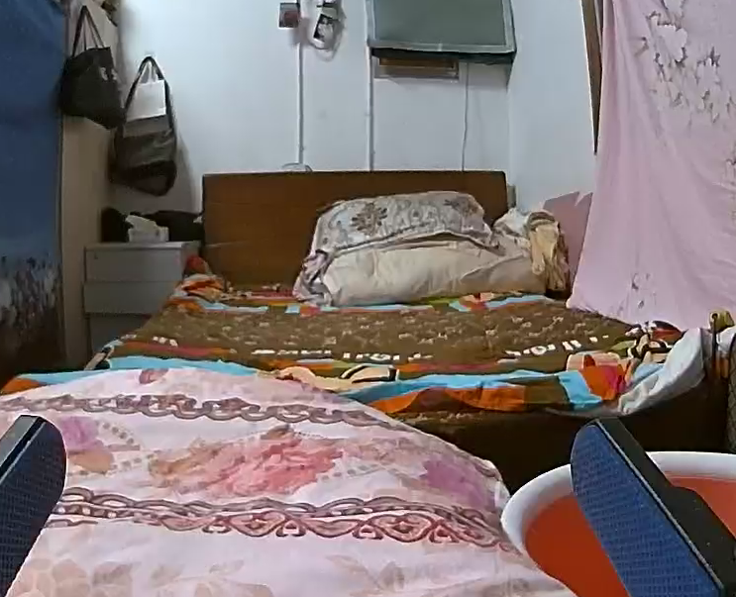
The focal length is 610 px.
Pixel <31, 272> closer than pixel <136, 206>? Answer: yep
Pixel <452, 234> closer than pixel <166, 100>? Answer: yep
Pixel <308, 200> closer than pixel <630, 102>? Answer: nope
